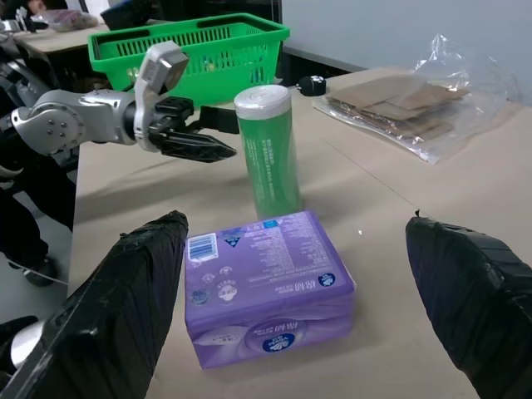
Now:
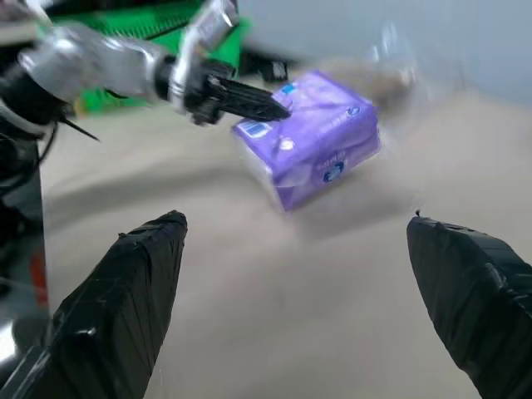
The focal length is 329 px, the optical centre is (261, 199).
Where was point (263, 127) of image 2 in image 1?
moved
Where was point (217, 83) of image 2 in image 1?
moved
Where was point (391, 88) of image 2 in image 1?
[436, 103]
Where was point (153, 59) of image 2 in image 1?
moved
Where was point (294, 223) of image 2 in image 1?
hidden
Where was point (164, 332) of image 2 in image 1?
on the gripper
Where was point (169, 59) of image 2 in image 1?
moved
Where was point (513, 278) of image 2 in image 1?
on the gripper
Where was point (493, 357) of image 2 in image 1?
on the gripper
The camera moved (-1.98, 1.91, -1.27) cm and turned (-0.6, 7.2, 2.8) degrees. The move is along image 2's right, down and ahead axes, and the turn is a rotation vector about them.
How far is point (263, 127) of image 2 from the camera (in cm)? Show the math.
In image 1: it moved, so can't triangulate
Estimated depth ≈ 33.3 cm
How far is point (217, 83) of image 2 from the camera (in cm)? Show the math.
In image 1: it moved, so can't triangulate
Estimated depth ≈ 32.4 cm
